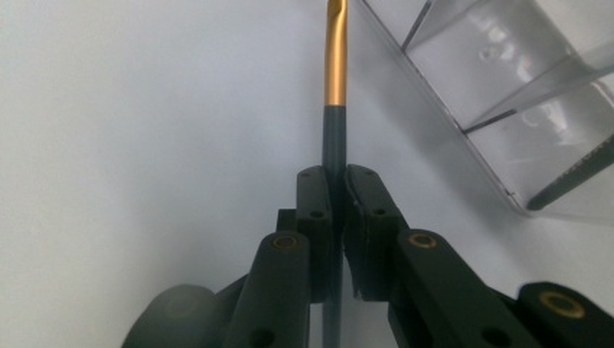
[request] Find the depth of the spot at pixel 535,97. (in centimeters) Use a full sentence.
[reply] In camera coordinates, the spot at pixel 535,97 has a depth of 12.5 cm.
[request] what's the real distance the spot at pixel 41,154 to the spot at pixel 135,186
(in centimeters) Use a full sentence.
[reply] A straight line from the spot at pixel 41,154 to the spot at pixel 135,186 would be 4.7 cm long.
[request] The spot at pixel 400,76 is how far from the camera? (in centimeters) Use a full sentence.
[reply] In camera coordinates, the spot at pixel 400,76 has a depth of 13.1 cm.
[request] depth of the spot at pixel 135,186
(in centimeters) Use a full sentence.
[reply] From the lens, the spot at pixel 135,186 is about 13.7 cm away.
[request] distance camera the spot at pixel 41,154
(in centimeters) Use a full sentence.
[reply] The distance between the camera and the spot at pixel 41,154 comes out to 14.1 cm.
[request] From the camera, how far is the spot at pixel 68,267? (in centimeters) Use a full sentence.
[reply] The photo places the spot at pixel 68,267 at a depth of 13.7 cm.
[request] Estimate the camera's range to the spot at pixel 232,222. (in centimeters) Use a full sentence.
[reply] The z-distance from the camera to the spot at pixel 232,222 is 13.3 cm.
